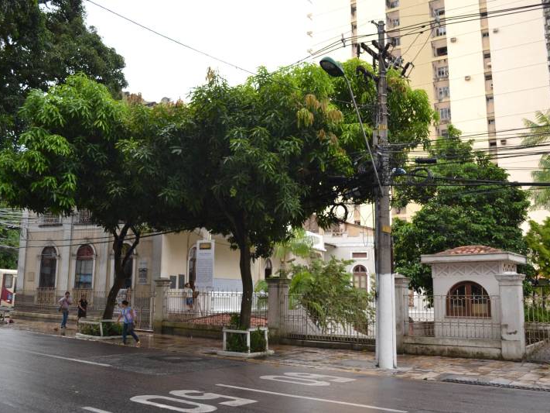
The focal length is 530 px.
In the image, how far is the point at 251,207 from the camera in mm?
13086

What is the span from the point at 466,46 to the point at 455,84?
366 centimetres

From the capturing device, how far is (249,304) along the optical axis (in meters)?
15.8

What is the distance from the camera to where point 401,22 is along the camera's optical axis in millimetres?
55112

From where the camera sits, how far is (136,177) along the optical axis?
47.1 feet

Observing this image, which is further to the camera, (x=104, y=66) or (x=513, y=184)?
(x=104, y=66)

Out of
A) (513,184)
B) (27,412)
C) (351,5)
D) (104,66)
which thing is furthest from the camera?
(351,5)

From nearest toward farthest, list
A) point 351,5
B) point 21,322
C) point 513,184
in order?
point 513,184
point 21,322
point 351,5

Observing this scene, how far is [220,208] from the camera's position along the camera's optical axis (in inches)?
604

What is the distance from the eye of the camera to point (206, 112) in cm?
1356

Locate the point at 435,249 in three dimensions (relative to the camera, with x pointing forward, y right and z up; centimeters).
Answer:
(2251, 676, -179)

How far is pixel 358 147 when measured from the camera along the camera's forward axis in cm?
1578

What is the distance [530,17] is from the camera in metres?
47.0

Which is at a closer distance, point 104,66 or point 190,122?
point 190,122

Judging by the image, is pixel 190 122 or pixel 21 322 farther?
pixel 21 322

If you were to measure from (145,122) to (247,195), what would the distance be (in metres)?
3.99

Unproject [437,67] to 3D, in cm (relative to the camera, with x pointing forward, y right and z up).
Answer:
(5319, 1613, 1376)

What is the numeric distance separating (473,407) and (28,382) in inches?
296

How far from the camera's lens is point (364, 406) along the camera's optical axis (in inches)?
320

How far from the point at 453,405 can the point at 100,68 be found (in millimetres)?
18540

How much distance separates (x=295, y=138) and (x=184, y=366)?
6.16 m

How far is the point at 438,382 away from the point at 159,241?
18.0 m

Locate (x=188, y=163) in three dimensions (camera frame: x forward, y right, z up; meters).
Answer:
(14.12, -2.30, 1.13)
